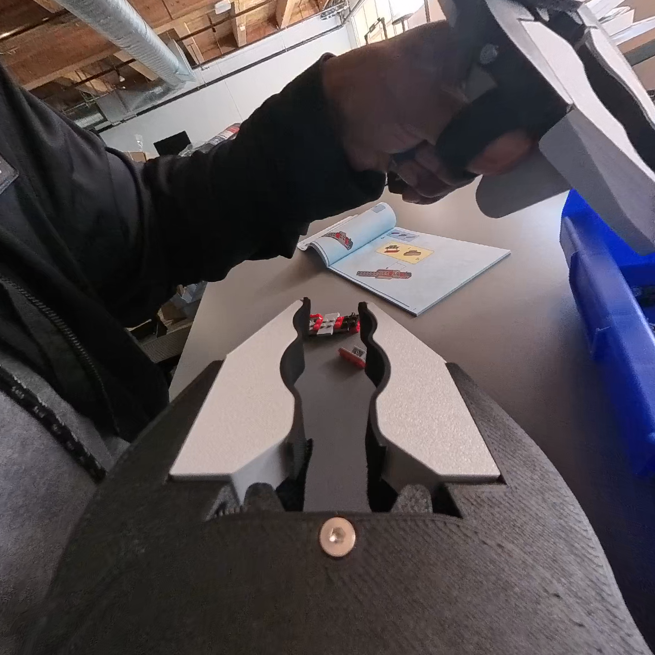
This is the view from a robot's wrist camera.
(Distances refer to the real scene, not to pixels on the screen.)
* **the spot at 580,113 to the spot at 92,374 straight line:** 296 mm.
* **the spot at 511,125 observed depth:** 124 mm.
* **lens-to-spot at 455,318 distance:** 258 mm.
* **3D distance between the spot at 392,221 and the spot at 21,132:** 385 mm.
* **camera range to the spot at 138,55:** 4114 mm.
